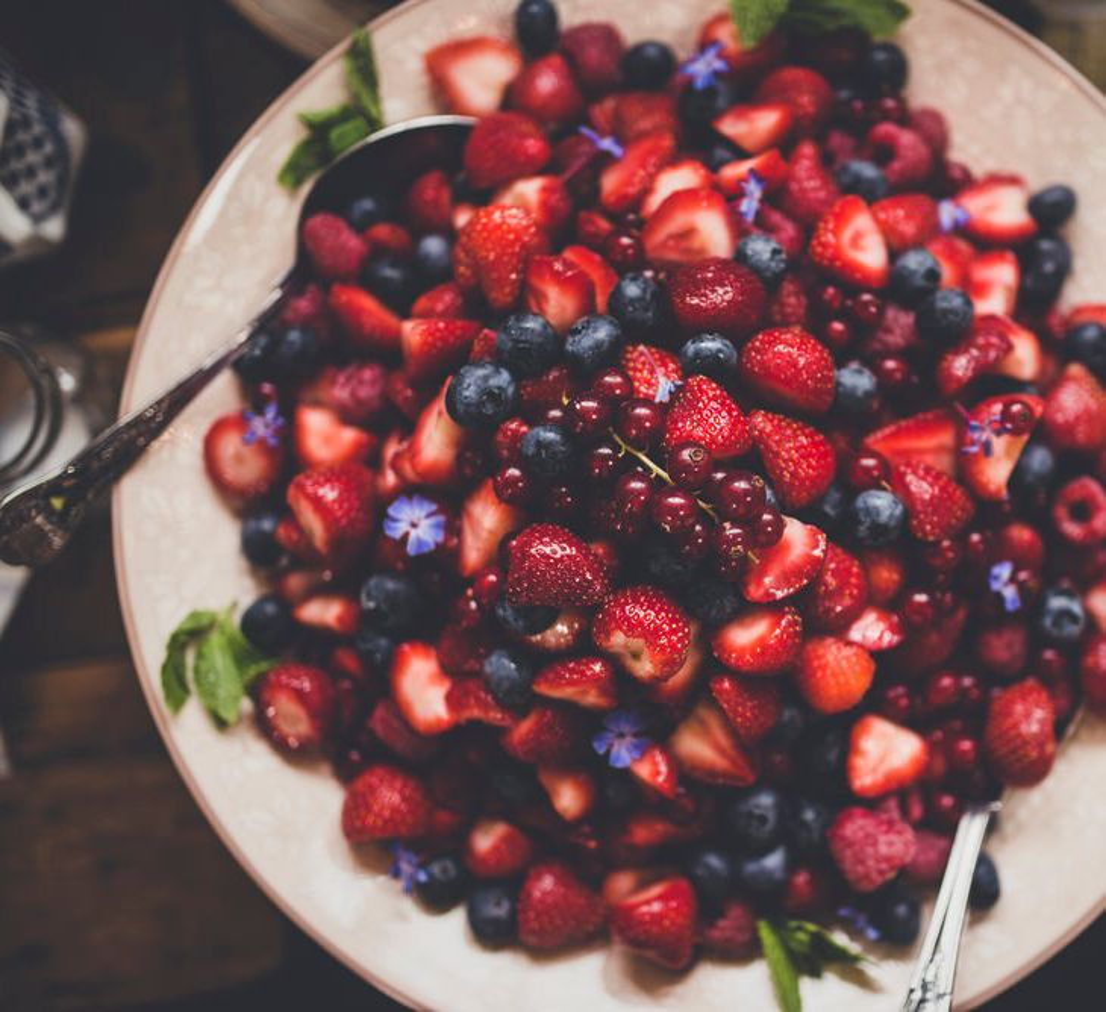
How far off is the sliced strawberry at (x=690, y=229) from whoever took this picture?
Answer: From the lens, the sliced strawberry at (x=690, y=229) is about 45.4cm away.
What's the depth to the strawberry slice with white core at (x=785, y=564)?
Answer: The camera sees the strawberry slice with white core at (x=785, y=564) at a depth of 43.2cm.
Estimate how far the blueberry at (x=481, y=396) lies from the sliced strawberry at (x=690, y=229) in the physical scene.
Answer: A straight line from the sliced strawberry at (x=690, y=229) to the blueberry at (x=481, y=396) would be 7.6cm long.
I'm curious how long the green mint leaf at (x=181, y=656) is.
Answer: At its longest, the green mint leaf at (x=181, y=656) measures roughly 2.8cm.
the sliced strawberry at (x=690, y=229), width
Answer: Measured across, the sliced strawberry at (x=690, y=229) comes to 2.5cm.
